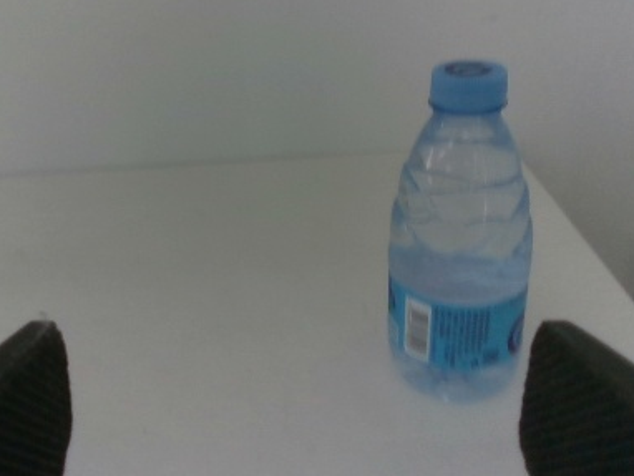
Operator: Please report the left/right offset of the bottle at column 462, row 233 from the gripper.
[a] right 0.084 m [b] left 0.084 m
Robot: a
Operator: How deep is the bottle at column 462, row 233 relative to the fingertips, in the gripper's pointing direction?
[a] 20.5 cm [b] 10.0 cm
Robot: a
